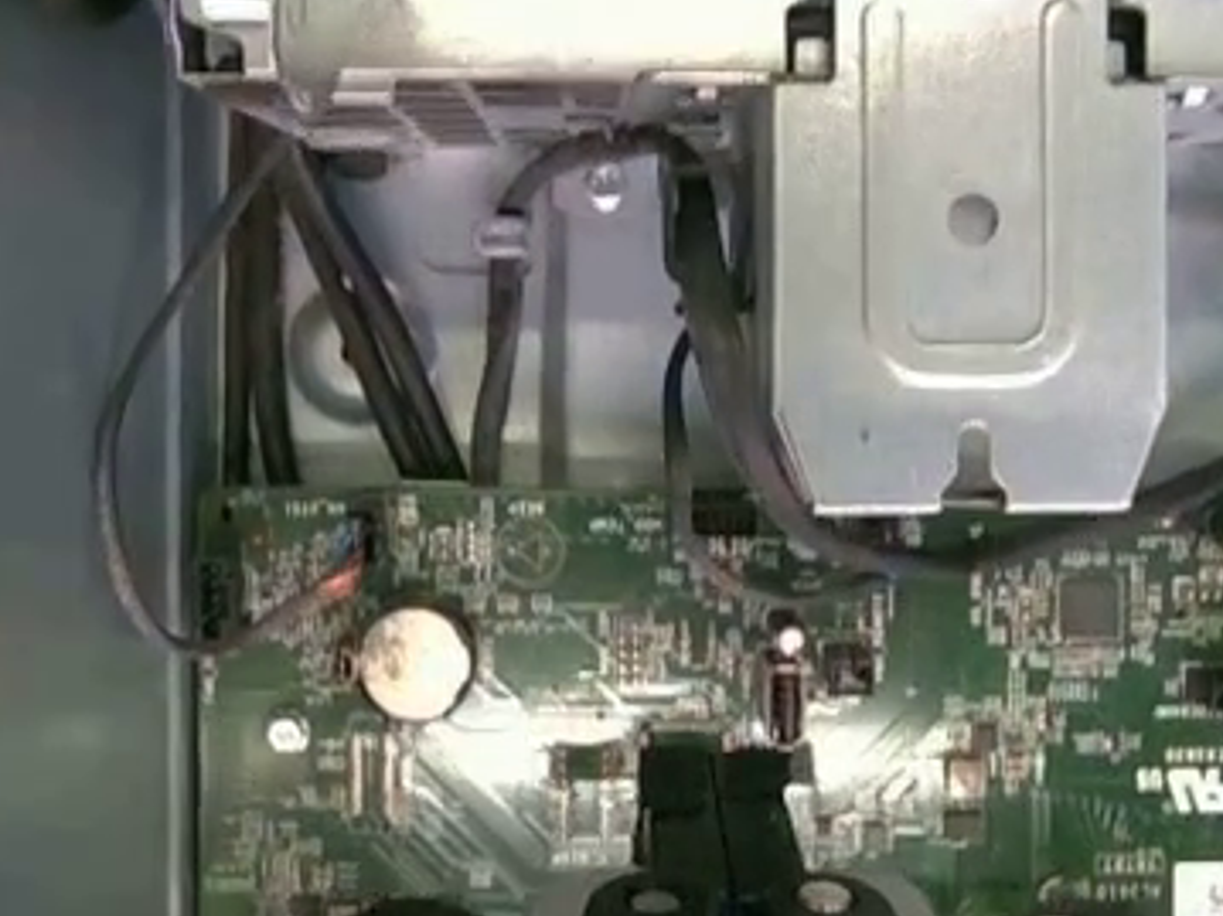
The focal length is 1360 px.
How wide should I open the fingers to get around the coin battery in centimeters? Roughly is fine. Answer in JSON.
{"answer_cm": 2}
